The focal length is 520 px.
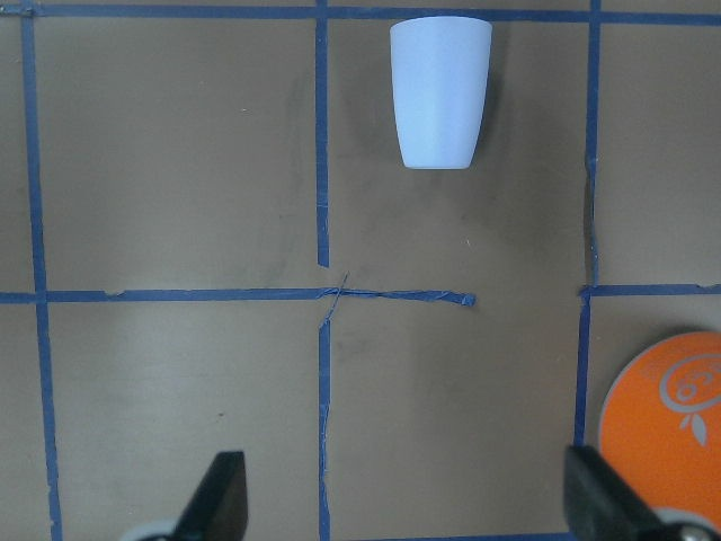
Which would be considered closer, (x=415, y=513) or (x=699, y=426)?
(x=699, y=426)

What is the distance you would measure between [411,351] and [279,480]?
16.8cm

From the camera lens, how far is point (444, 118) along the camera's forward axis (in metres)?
0.39

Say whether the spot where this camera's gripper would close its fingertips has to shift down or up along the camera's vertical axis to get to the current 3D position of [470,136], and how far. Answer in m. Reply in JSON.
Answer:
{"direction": "up", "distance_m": 0.162}

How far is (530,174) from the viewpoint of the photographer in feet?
1.51

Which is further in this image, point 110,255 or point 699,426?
point 110,255

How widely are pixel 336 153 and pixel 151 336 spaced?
226 mm

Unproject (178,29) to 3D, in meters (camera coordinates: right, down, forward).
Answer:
(-0.153, -0.202, 0.434)

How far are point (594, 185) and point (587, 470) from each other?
0.39 m

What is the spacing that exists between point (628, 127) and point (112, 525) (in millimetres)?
583

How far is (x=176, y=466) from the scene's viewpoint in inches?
18.46

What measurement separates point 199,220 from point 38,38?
0.645 ft

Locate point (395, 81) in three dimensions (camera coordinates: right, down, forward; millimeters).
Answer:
(26, -147, 402)

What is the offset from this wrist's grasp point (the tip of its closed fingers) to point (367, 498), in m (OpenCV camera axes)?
(-0.007, 0.150, 0.320)

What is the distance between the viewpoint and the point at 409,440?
0.48m

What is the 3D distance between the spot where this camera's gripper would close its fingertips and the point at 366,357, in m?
0.31

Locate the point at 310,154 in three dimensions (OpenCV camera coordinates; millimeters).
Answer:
(-44, -101, 449)

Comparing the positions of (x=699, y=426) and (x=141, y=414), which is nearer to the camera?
(x=699, y=426)

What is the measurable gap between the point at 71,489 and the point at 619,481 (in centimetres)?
49.2

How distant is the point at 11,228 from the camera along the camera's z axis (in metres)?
0.44

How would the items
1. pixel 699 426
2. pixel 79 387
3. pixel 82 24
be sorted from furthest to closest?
pixel 79 387
pixel 82 24
pixel 699 426

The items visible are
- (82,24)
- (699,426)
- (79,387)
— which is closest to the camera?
(699,426)

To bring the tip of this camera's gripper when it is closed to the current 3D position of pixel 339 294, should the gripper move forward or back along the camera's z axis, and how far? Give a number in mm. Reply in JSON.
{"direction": "forward", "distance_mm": 301}

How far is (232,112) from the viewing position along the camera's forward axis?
0.44m

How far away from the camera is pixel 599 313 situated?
1.558 ft

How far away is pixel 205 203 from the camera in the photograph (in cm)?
44.8

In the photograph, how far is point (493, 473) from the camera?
1.590ft
